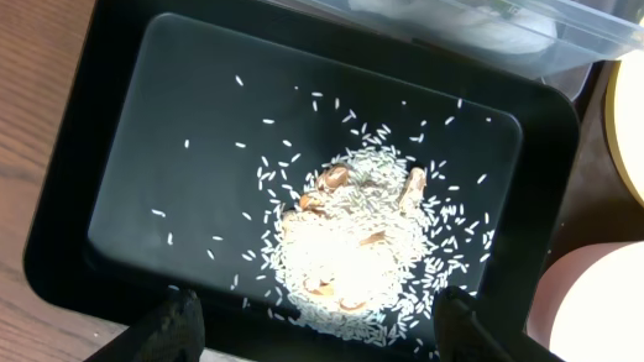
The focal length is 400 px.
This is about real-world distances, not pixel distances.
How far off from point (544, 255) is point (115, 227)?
0.834ft

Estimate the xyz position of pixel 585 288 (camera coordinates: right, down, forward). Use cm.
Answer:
(13.9, 5.7, 21.5)

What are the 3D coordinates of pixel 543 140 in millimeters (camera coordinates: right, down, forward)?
(133, -25, 242)

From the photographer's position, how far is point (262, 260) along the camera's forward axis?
253 millimetres

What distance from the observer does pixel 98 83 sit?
220mm

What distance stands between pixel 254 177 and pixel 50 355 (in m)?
0.173

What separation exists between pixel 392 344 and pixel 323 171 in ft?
0.391

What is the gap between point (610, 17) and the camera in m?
0.157

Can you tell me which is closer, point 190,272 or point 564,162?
point 564,162

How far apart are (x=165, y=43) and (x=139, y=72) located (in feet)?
0.078

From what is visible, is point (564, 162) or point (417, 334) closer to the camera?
point (564, 162)

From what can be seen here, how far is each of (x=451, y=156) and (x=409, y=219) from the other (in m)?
0.048

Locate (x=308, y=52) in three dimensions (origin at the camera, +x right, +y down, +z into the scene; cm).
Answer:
(-0.9, -8.0, 24.7)

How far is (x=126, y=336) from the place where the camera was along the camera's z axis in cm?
7.0

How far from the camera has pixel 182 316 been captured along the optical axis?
84 mm

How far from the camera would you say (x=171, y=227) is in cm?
24.9

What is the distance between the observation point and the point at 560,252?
261 mm

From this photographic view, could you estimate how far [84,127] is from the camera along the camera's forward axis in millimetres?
220

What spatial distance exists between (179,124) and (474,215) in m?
0.194

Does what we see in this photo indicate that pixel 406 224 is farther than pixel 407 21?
Yes

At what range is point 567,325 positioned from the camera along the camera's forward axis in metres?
0.216
